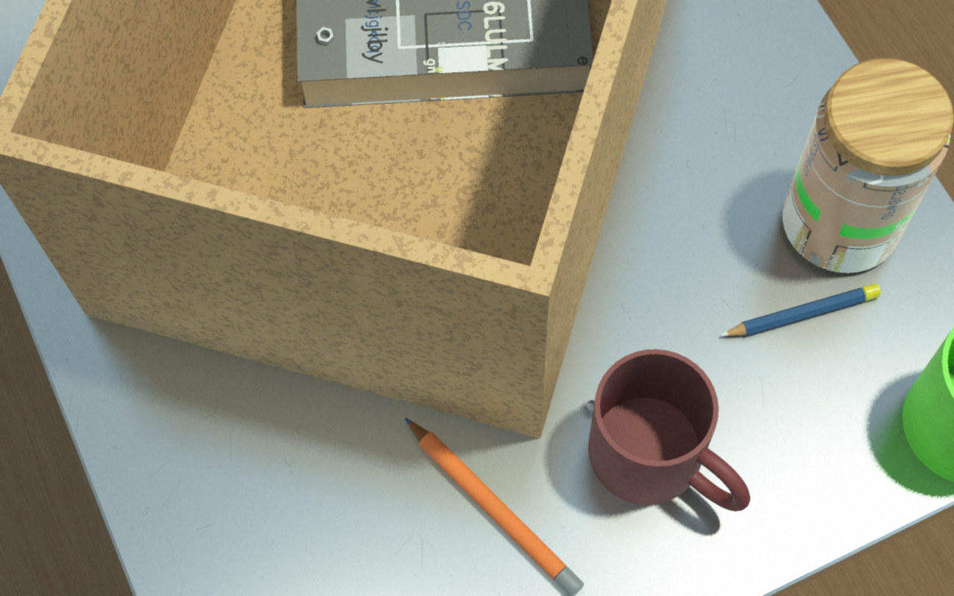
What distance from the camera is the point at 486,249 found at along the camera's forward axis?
3.269 feet

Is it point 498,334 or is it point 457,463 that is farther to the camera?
point 457,463

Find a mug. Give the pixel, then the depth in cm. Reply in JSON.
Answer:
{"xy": [659, 427], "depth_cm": 94.6}

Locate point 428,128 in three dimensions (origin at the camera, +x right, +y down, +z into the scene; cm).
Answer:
(-3.2, -11.3, 103.2)

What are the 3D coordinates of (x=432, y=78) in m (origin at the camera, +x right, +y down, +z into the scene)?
(-0.029, -0.144, 1.017)

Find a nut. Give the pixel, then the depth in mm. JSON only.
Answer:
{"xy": [325, 31], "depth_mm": 1019}

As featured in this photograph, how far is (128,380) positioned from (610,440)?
0.31m

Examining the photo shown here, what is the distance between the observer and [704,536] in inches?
36.32

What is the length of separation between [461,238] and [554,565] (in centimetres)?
22.4

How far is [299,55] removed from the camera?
3.333ft

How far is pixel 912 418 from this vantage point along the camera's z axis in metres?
0.93

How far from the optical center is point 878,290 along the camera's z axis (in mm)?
974

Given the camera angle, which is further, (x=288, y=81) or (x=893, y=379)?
(x=288, y=81)

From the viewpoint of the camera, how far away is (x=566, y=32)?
1.02 m

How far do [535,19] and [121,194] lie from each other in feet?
1.14

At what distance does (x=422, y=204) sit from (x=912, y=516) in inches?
14.24

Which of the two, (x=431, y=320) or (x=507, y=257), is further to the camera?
(x=507, y=257)

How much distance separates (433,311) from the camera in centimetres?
80.9

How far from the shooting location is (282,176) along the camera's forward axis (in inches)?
40.16
